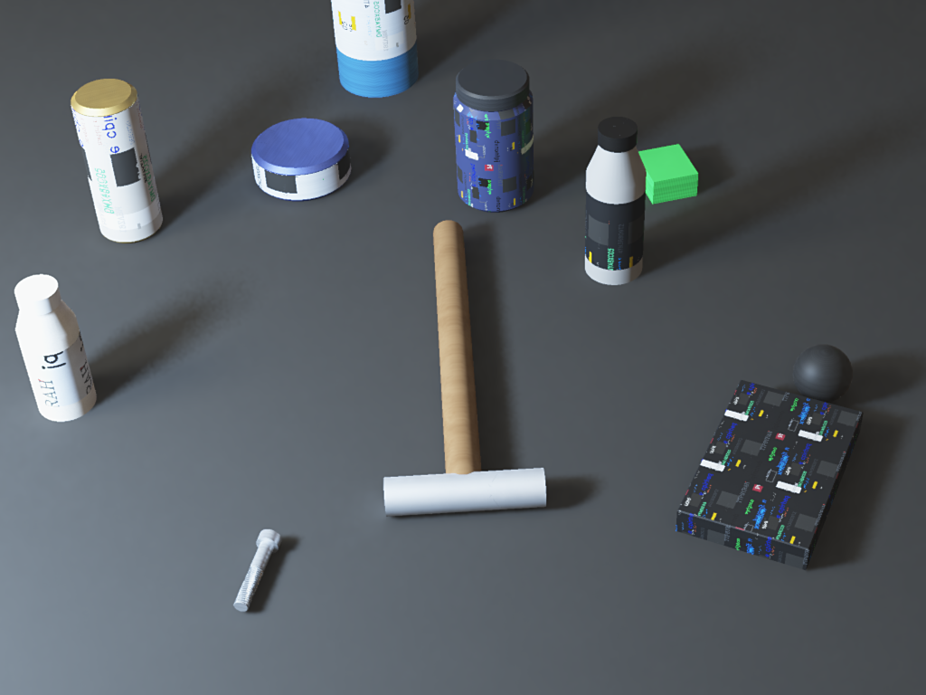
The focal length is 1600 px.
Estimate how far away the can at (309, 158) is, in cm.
135.3
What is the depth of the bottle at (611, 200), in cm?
124.7
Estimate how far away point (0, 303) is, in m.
1.299
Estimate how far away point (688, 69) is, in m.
1.525
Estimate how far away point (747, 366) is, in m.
1.207
